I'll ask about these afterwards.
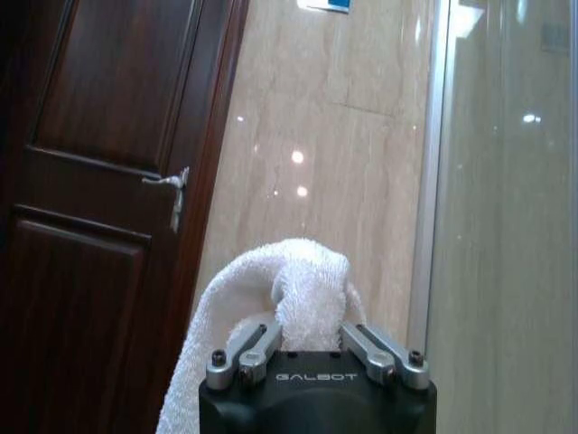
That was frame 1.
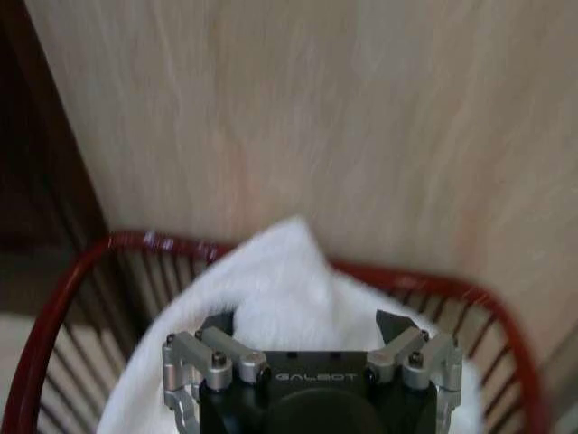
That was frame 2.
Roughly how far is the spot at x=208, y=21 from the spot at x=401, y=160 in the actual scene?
6.8 inches

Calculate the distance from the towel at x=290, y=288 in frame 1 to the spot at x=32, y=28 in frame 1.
49.0 inches

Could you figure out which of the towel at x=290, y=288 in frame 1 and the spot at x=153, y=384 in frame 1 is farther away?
the spot at x=153, y=384 in frame 1

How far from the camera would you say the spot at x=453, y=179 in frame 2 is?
9.7 inches

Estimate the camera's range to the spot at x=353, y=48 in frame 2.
8.2 inches

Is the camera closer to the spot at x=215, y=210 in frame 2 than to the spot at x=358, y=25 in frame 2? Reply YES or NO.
NO

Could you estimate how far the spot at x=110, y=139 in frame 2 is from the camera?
10.6 inches

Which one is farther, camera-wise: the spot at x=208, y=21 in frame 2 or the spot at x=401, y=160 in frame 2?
the spot at x=401, y=160 in frame 2

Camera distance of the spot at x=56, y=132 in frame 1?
35.2 inches

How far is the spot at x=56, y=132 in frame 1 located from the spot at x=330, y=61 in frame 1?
33.3 inches

